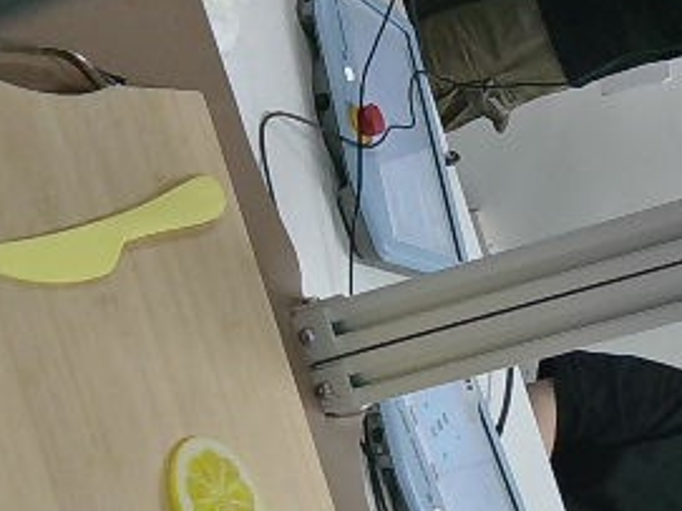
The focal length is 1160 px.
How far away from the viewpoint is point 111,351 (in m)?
0.50

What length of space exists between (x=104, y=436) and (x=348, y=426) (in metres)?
0.23

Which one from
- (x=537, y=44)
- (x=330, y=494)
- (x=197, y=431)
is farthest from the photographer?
(x=537, y=44)

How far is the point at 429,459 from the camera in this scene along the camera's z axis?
1.00 m

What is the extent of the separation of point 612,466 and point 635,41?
586 mm

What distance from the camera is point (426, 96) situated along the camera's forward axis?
1.25m

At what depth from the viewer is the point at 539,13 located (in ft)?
5.17

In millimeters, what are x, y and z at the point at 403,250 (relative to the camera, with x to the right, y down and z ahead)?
(58, -5, 1078)

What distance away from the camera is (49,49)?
54.9cm

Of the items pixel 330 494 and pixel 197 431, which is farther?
pixel 330 494

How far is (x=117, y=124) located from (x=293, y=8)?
1.813ft

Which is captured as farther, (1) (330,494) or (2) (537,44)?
(2) (537,44)

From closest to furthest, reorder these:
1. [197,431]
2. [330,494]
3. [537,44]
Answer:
[197,431]
[330,494]
[537,44]

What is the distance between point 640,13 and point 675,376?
1.684 ft

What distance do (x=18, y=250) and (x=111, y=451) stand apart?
88 mm

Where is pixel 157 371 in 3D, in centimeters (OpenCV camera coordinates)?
(-8.0, 5.1, 52.8)

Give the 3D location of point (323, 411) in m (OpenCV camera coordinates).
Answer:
(-0.010, 0.089, 0.669)

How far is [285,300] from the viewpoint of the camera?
667 mm

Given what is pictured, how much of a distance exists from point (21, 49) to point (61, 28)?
4.0cm

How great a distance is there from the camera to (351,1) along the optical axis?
1.14 meters

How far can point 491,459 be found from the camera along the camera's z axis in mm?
1123

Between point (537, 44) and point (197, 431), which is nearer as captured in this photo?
point (197, 431)

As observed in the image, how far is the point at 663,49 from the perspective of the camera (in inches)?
62.20
